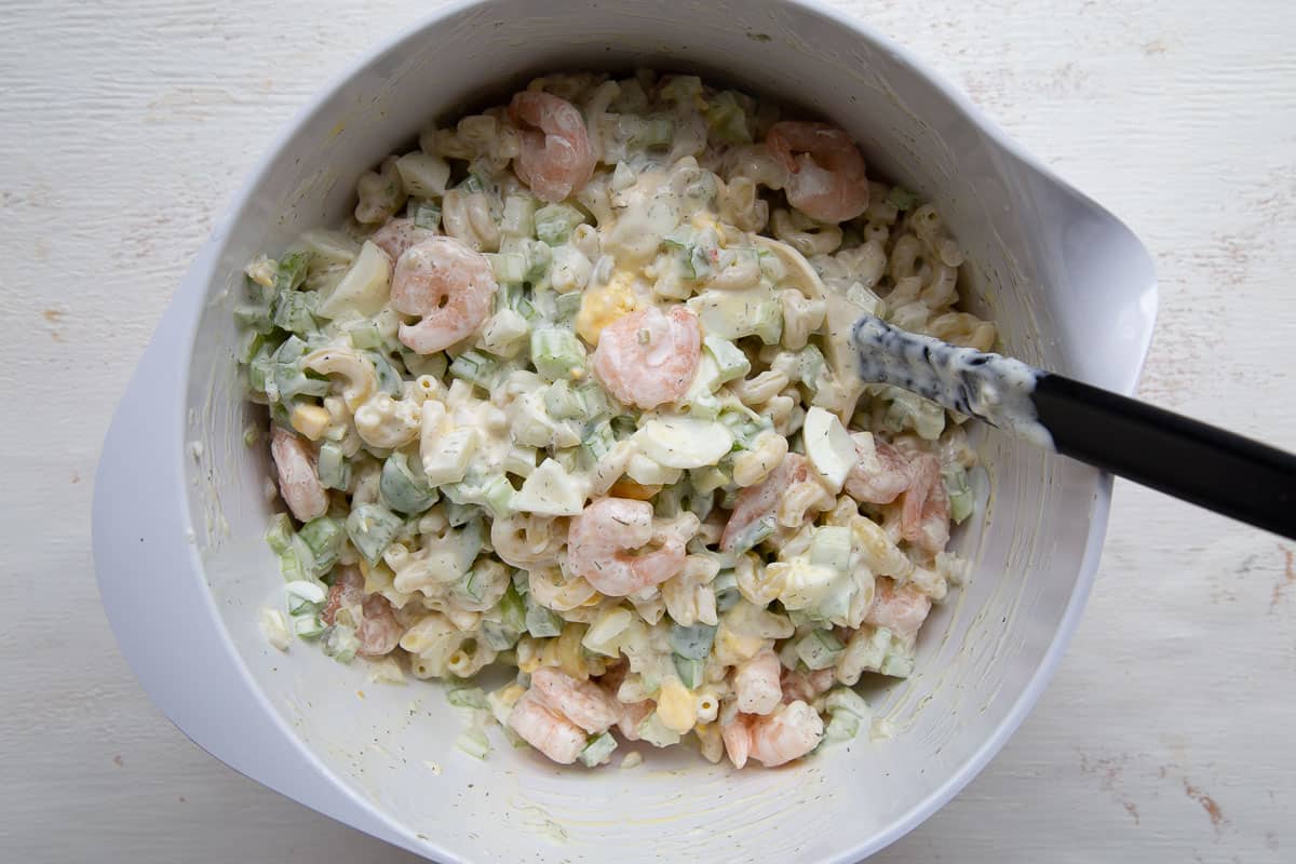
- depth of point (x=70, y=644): 20 inches
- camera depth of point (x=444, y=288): 18 inches
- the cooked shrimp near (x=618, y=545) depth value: 17 inches
